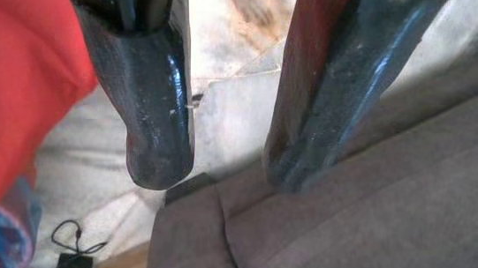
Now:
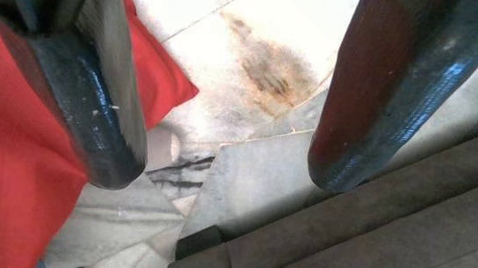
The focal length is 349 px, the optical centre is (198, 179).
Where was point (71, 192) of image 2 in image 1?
[63, 93]
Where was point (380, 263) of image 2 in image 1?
[364, 175]
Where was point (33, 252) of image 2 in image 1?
[25, 132]
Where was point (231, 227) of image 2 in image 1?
[219, 174]
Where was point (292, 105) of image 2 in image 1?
[276, 39]
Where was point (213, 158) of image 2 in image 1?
[201, 96]
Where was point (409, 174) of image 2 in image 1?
[389, 106]
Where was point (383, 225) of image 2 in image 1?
[366, 148]
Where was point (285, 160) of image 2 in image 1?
[271, 99]
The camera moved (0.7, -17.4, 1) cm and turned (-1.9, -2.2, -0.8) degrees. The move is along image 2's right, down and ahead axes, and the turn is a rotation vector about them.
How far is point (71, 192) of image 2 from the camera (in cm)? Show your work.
Match in image 1: (63, 93)
Lens distortion: small
Corrected for the turn = (63, 93) rotated by (1.9, 2.2, 0.8) degrees = (78, 80)
Shift in y = 80 - 192 = -112 px
Pixels from centre = 80 - 179 = -99 px
Depth = (focal length * move down - pixels from centre * move ahead) / shift = (349 * (-17.4) - (-99) * 1) / (-112) = (-6072.6 - (-99)) / (-112) = -5973.6 / (-112) = 53.3 cm
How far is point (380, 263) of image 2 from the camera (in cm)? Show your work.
Match in image 1: (364, 175)
Lens distortion: small
Corrected for the turn = (364, 175) rotated by (1.9, 2.2, 0.8) degrees = (381, 166)
Shift in y = 166 - 263 = -97 px
Pixels from centre = 166 - 179 = -13 px
Depth = (focal length * move down - pixels from centre * move ahead) / shift = (349 * (-17.4) - (-13) * 1) / (-97) = (-6072.6 - (-13)) / (-97) = -6059.6 / (-97) = 62.5 cm
